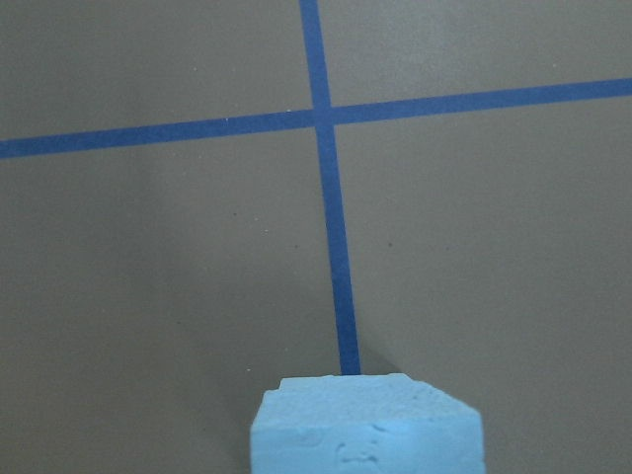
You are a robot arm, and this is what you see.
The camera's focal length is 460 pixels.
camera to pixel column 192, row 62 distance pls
24.9 cm
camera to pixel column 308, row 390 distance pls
17.5 cm
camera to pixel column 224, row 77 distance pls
24.8 cm
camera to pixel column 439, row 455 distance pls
12.1 cm
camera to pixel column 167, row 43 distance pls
25.0 cm
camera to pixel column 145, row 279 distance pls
23.4 cm
